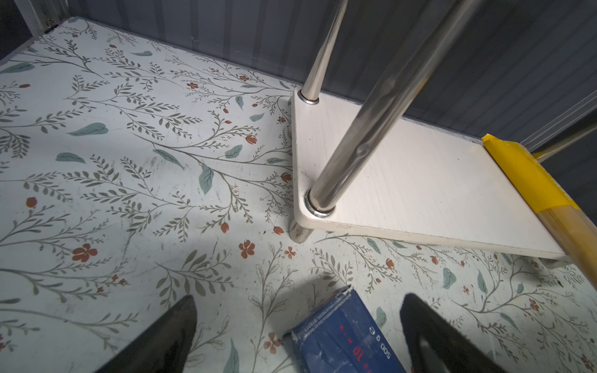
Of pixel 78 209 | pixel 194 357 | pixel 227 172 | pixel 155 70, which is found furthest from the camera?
pixel 155 70

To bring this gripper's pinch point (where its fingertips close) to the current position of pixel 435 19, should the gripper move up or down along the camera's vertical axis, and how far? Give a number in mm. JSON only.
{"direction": "up", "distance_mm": 114}

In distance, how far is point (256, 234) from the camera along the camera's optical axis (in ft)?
0.738

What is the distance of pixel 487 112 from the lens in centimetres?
58.1

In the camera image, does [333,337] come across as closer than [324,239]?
Yes

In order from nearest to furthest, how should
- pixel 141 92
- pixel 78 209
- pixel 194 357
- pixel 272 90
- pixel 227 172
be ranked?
pixel 194 357 < pixel 78 209 < pixel 227 172 < pixel 141 92 < pixel 272 90

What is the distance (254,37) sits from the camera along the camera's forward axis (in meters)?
0.403

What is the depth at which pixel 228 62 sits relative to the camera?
39.4cm

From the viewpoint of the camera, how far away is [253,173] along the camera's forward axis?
0.267 m

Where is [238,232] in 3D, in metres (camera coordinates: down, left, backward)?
(0.044, 0.064, -0.219)

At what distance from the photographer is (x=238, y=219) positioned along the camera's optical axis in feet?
0.744

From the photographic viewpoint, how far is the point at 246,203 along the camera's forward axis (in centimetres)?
24.0

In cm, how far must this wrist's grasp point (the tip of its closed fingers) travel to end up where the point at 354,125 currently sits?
10.0

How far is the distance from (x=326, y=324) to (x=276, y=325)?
4.7 centimetres

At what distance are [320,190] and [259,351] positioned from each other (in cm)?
13.2

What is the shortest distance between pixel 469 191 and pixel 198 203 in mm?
351

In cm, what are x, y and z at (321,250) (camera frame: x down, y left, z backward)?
(6.8, -2.6, -24.0)

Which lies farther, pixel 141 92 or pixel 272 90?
pixel 272 90

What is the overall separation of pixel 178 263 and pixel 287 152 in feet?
0.619

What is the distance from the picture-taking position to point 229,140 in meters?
0.286

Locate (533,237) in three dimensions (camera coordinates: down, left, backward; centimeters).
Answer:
(6.3, -31.2, -27.9)

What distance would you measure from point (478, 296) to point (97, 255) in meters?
0.424

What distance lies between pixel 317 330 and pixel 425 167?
0.240 meters

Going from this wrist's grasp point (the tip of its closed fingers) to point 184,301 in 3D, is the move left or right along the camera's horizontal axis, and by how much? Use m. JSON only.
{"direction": "left", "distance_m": 0.046}

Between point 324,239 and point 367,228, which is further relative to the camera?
point 324,239

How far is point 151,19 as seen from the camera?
0.368m

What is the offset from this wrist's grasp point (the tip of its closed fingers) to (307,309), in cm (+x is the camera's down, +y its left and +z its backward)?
(5.8, -0.8, -10.5)
